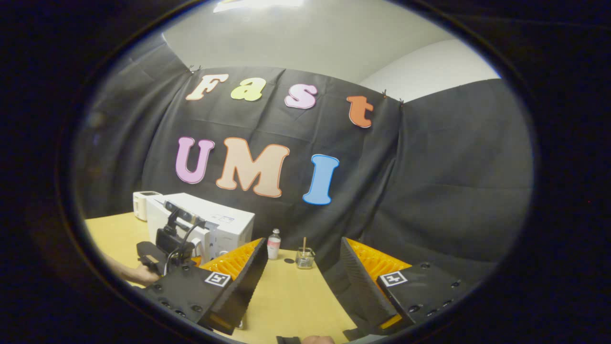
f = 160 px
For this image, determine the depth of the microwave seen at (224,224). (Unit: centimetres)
45.5
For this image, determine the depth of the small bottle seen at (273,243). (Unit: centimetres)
66.3
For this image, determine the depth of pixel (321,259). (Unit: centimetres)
84.2
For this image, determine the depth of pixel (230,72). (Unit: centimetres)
80.2
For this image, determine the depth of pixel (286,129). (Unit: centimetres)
83.9
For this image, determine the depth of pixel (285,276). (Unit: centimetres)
53.8
